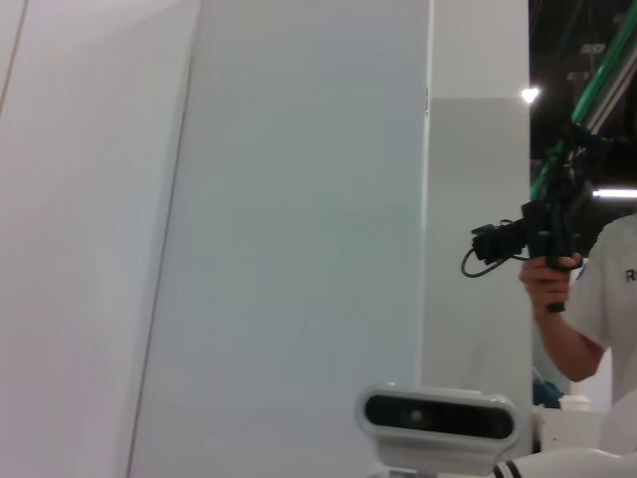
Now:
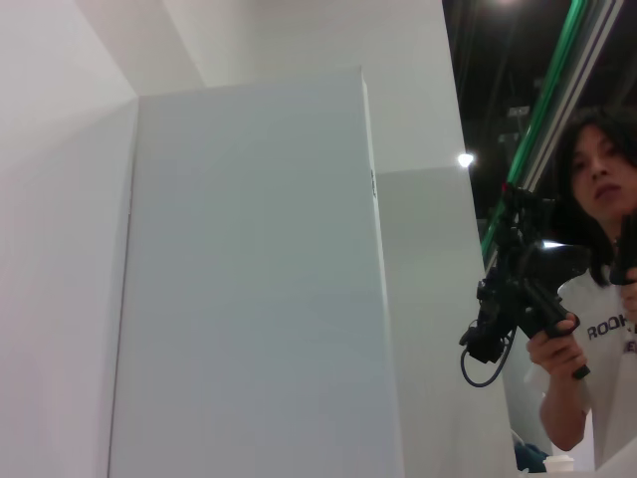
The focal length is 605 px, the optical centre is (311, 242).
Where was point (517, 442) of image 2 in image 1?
[536, 378]
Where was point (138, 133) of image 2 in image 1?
[198, 30]
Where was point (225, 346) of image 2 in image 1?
[264, 246]
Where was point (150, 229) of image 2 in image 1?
[203, 127]
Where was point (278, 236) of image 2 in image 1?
[325, 146]
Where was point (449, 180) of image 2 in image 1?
[508, 114]
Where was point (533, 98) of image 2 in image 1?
[611, 35]
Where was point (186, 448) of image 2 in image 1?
[220, 334]
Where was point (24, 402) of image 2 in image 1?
[78, 272]
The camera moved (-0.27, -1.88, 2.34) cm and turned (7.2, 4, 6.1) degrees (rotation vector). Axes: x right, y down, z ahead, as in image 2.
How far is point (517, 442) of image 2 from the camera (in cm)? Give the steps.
Match in image 1: (536, 378)
Lens distortion: small
With the camera's turn undone = (536, 378) rotated by (-7.2, -4, -6.1) degrees = (513, 433)
Disparity in y = 433 − 442 = -9 px, too small to triangulate
Estimated depth ≈ 190.3 cm
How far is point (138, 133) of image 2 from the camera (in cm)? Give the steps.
Match in image 1: (198, 30)
Lens distortion: small
With the camera's turn undone = (198, 30) rotated by (-7.2, -4, -6.1) degrees = (141, 124)
Disparity in y = 124 − 133 = -9 px, too small to triangulate
Estimated depth ≈ 104.8 cm
